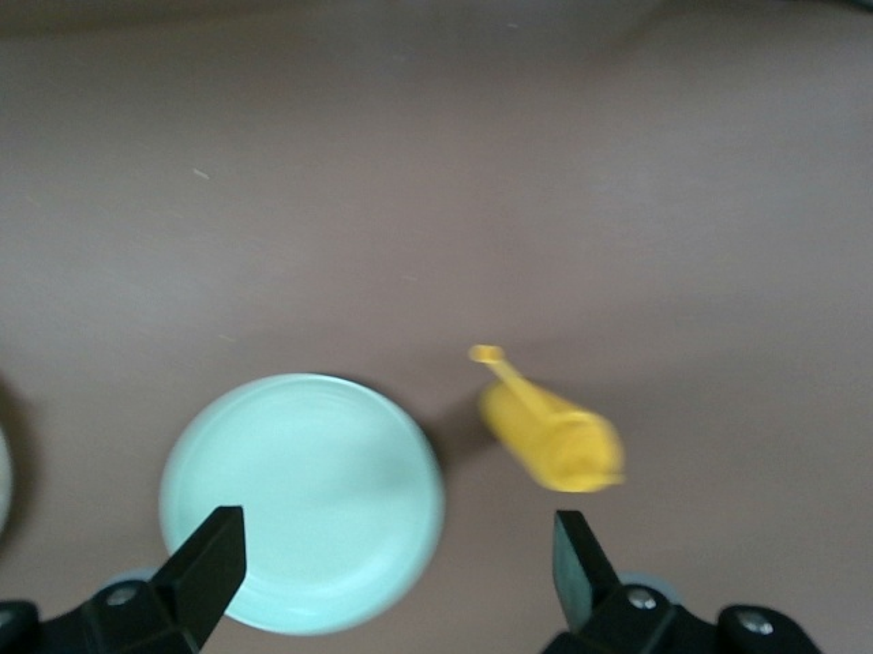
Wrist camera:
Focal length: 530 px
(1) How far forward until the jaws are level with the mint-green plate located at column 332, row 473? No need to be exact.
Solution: Approximately 10 inches
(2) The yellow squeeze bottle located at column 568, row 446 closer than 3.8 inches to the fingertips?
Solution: No
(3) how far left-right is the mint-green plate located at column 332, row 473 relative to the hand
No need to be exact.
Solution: 3 inches left
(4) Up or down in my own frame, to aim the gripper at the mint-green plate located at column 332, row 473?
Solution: Down
